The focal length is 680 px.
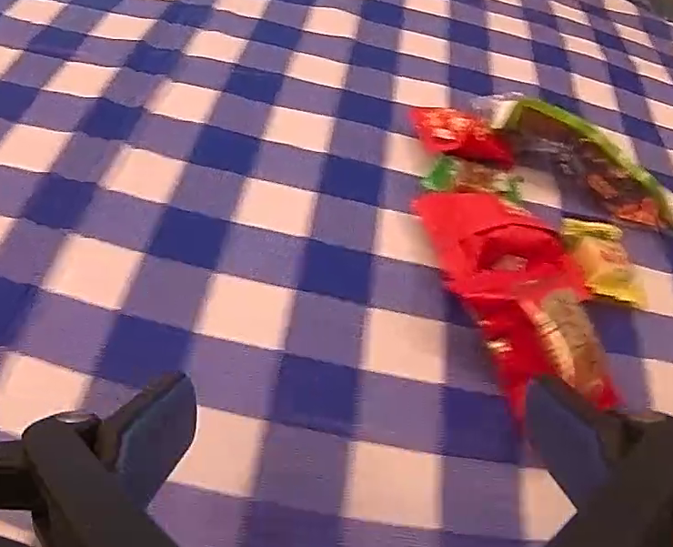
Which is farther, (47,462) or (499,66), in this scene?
(499,66)

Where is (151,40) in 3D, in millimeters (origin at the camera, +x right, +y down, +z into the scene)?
(-98, -120, 332)

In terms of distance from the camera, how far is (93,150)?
26.8cm

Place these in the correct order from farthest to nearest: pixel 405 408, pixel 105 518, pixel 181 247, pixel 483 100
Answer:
pixel 483 100 → pixel 181 247 → pixel 405 408 → pixel 105 518

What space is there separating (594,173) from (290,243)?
0.475 ft

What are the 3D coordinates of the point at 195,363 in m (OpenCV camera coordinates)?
(-0.045, 0.029, 0.214)

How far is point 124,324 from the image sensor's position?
0.713 ft

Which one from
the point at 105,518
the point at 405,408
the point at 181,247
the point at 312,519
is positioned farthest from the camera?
the point at 181,247

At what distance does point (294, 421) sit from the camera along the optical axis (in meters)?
0.21

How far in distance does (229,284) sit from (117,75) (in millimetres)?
137

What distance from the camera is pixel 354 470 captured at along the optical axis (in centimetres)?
19.9

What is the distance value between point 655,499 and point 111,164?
0.798 ft

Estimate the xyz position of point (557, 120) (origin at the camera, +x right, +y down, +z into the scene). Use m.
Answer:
(0.097, -0.066, 0.282)

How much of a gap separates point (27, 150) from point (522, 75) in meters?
0.28

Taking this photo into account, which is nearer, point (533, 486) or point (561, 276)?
point (533, 486)

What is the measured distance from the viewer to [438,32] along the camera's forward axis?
1.298 feet

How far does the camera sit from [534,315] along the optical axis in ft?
0.69

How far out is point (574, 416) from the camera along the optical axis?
0.11 metres

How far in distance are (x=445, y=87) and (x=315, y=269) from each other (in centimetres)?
15.7

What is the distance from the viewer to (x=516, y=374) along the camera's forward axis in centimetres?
21.9

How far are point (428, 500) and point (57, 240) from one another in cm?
15.6

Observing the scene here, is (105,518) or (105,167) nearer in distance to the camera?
(105,518)

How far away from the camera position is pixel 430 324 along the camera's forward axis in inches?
9.59
